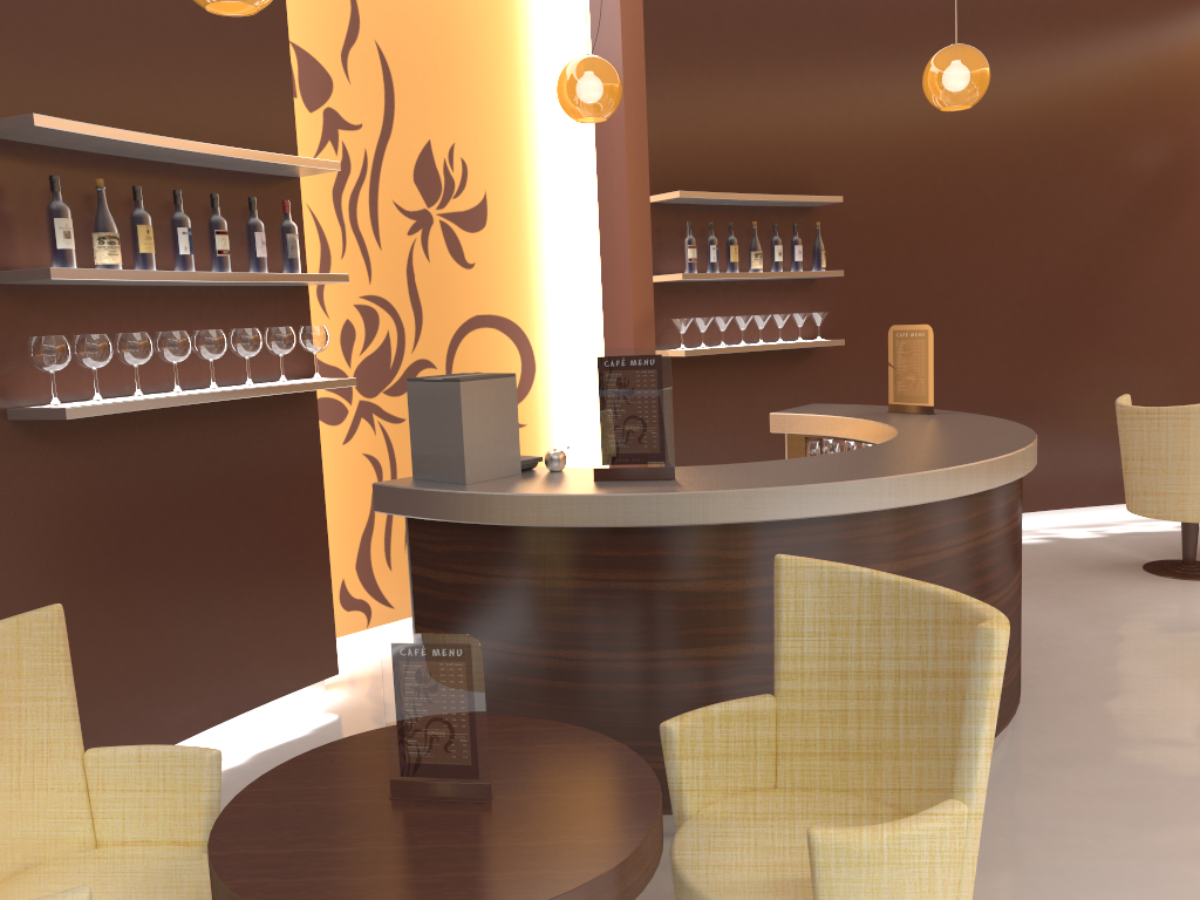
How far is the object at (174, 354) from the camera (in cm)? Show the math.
Opposite edges: (172, 330), (178, 393)
True size ~ 22.4 cm
Size in pixels = sqrt((178 - 172)**2 + (393 - 330)**2) = 63 px
Focal length ~ 1040 px
Depth = focal length * true size / size in pixels = 1040 * 22.4 / 63 = 369.8 cm
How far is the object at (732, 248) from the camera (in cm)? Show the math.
Opposite edges: (732, 225), (733, 273)
True size ~ 28.2 cm
Size in pixels = sqrt((733 - 732)**2 + (273 - 225)**2) = 48 px
Depth = focal length * true size / size in pixels = 1040 * 28.2 / 48 = 611.0 cm
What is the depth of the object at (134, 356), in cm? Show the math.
Opposite edges: (133, 332), (139, 397)
True size ~ 22.2 cm
Size in pixels = sqrt((139 - 133)**2 + (397 - 332)**2) = 65 px
Depth = focal length * true size / size in pixels = 1040 * 22.2 / 65 = 355.2 cm
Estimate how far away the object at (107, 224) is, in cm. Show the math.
Opposite edges: (100, 179), (108, 268)
True size ~ 29.8 cm
Size in pixels = sqrt((108 - 100)**2 + (268 - 179)**2) = 89 px
Depth = focal length * true size / size in pixels = 1040 * 29.8 / 89 = 348.2 cm
